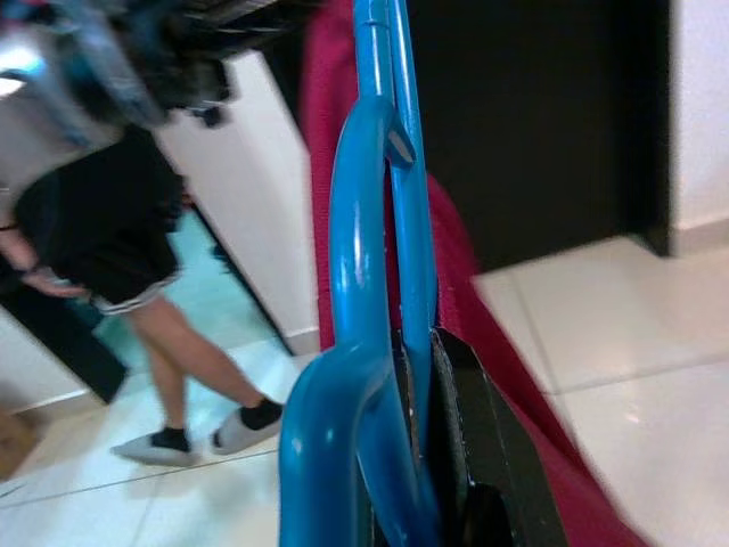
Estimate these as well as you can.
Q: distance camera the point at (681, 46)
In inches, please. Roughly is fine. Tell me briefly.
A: The point at (681, 46) sits 38 inches from the camera.
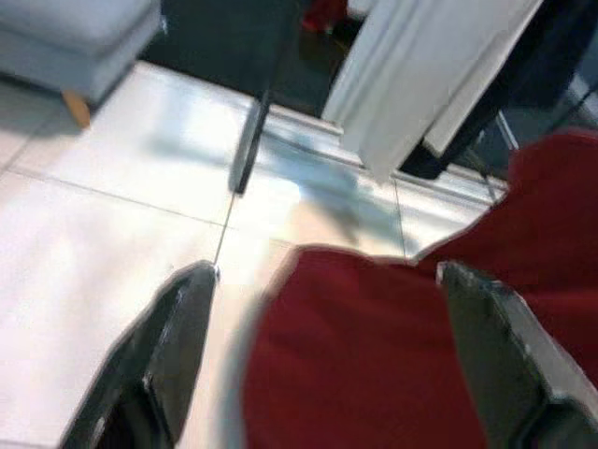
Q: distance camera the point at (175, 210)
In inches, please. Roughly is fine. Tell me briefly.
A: The point at (175, 210) sits 38 inches from the camera.
